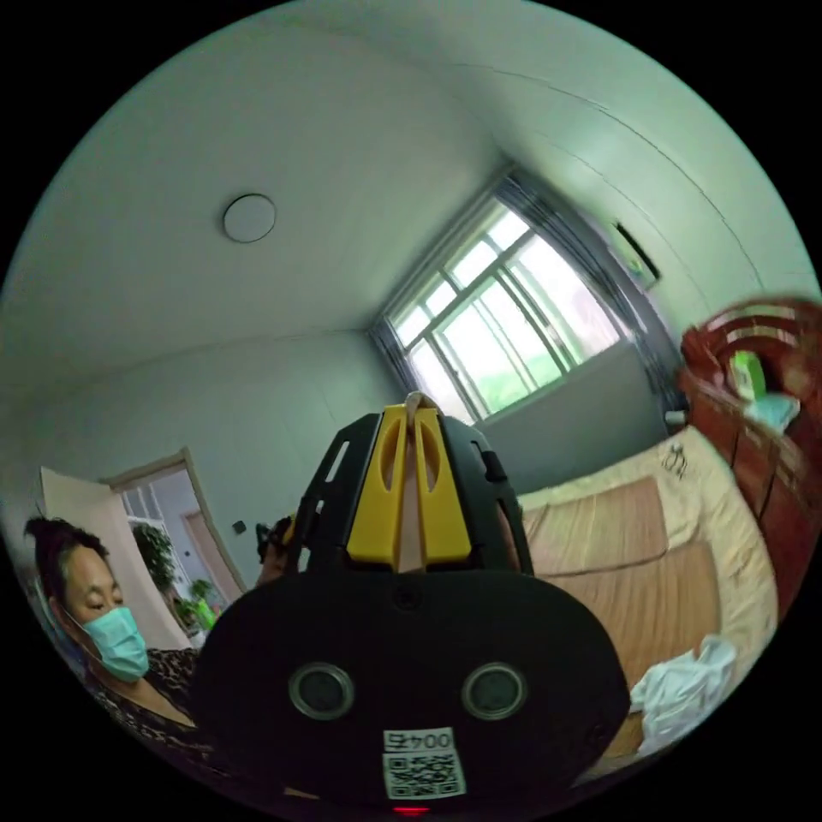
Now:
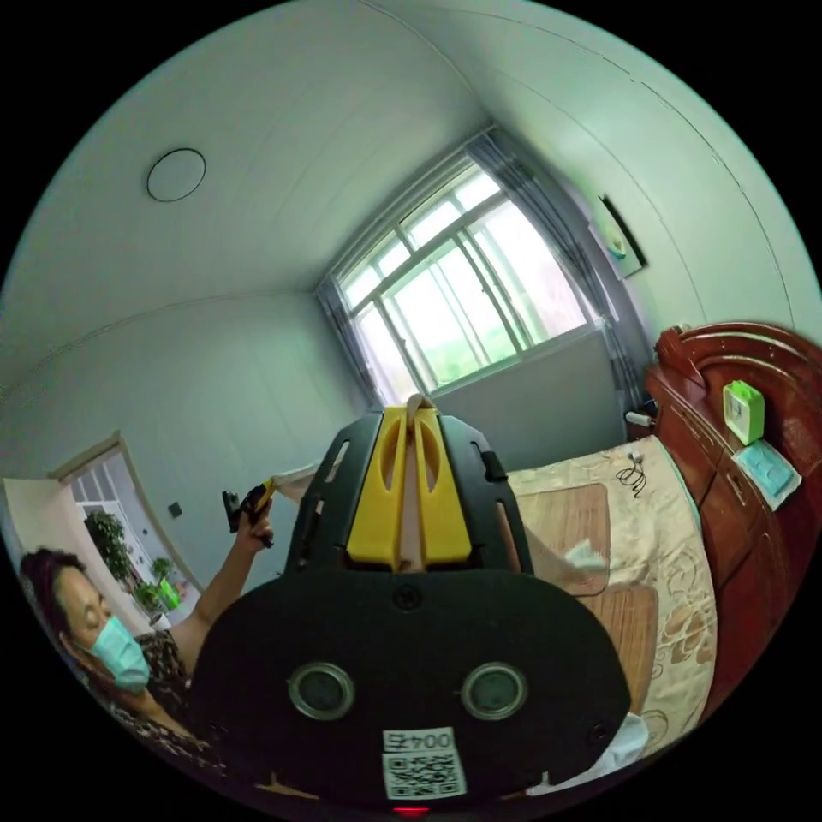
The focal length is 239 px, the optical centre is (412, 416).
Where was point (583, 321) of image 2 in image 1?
[617, 338]
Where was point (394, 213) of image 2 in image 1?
[438, 256]
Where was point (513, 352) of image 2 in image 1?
[558, 374]
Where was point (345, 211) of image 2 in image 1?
[396, 258]
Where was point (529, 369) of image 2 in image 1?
[573, 388]
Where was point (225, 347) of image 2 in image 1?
[292, 379]
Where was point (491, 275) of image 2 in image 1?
[531, 305]
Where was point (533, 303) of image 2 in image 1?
[570, 328]
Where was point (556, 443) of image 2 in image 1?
[605, 454]
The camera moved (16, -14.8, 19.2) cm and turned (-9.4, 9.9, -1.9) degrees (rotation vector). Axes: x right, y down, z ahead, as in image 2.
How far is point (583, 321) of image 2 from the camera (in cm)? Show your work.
Match in image 1: (617, 338)
Lens distortion: too large to triangulate
Depth by eye ≈ 151.4 cm
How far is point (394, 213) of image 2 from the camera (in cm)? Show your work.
Match in image 1: (438, 256)
Lens distortion: too large to triangulate
Depth by eye ≈ 192.0 cm
